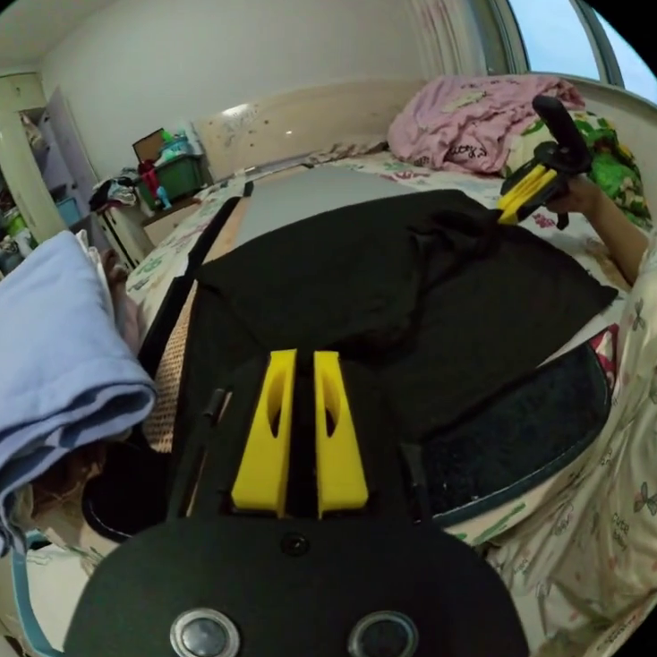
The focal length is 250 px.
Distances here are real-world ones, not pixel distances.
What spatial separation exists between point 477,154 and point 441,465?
1.044 m

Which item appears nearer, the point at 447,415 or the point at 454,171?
the point at 447,415

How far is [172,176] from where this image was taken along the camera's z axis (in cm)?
155.1

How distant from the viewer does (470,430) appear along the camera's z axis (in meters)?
0.159

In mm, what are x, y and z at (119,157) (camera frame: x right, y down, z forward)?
(-1913, -1704, 1543)

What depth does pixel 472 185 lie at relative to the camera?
25.04 inches

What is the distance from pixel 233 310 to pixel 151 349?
14.1 cm

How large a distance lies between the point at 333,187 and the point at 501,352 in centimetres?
77.2

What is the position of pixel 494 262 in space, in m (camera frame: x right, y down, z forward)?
(0.217, -0.088, 0.286)

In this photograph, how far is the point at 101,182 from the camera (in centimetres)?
140.0

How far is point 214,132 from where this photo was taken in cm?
165.2

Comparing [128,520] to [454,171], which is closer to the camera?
[128,520]

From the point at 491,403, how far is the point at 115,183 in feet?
8.463

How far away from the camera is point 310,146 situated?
184.1 cm

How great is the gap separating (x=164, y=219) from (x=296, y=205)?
1.519 m

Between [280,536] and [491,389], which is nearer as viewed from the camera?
[280,536]

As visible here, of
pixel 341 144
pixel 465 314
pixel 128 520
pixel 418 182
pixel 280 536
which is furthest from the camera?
pixel 341 144

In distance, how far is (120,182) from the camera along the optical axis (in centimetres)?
144.3

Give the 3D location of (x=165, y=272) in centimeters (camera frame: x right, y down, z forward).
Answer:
(-38.7, -14.2, 51.8)

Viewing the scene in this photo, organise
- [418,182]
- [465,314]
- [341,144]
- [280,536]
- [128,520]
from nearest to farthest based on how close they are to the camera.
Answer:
1. [280,536]
2. [128,520]
3. [465,314]
4. [418,182]
5. [341,144]

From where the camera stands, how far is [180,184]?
1613mm

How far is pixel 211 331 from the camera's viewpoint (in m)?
0.287

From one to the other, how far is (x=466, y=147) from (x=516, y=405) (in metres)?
1.020
